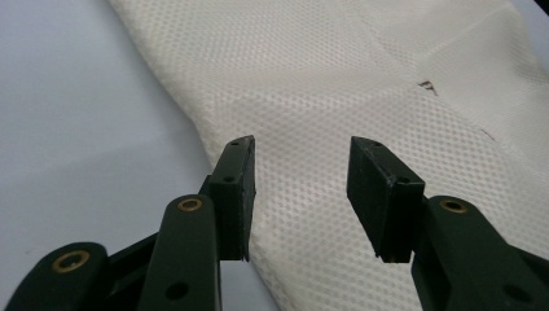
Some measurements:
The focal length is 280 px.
Q1. Length of the straight line joining the spot at column 126, row 211 and the spot at column 157, row 224 in centimetres?
A1. 1.5 cm

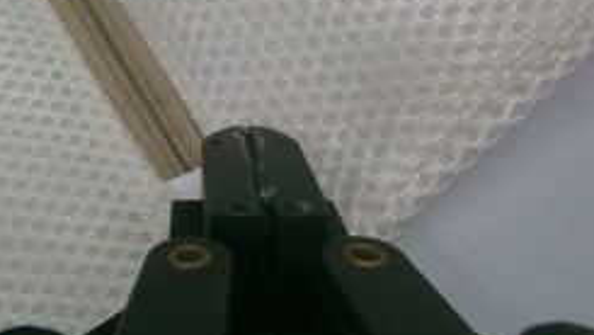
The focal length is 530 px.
Q2. Length of the straight line joining the spot at column 233, row 280 and the spot at column 556, row 115 in centimetres?
A2. 8.6 cm

